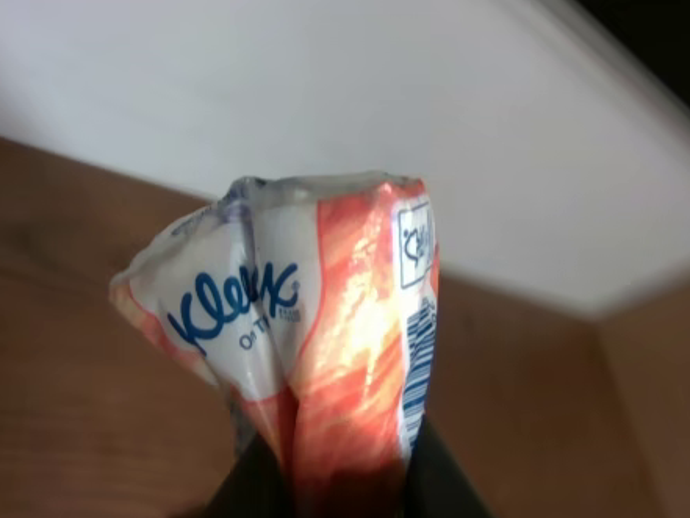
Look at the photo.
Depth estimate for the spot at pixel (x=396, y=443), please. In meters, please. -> Approximately 0.076 meters.
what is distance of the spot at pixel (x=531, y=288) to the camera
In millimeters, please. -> 929 millimeters from the camera.
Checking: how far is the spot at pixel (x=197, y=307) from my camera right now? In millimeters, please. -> 75 millimeters or so.
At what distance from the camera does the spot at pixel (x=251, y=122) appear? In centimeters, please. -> Close to 49.7 centimeters.
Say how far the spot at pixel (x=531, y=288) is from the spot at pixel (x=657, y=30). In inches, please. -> About 20.7 inches.
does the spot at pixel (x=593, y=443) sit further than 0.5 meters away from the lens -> Yes
